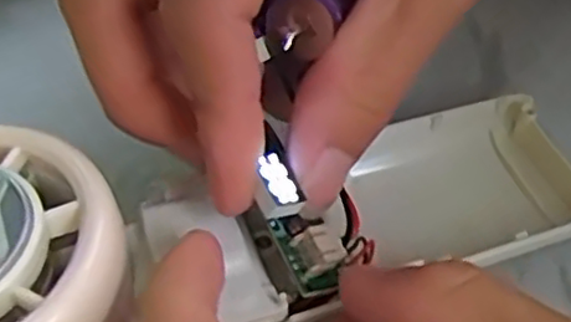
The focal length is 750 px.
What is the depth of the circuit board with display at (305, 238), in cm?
15.0
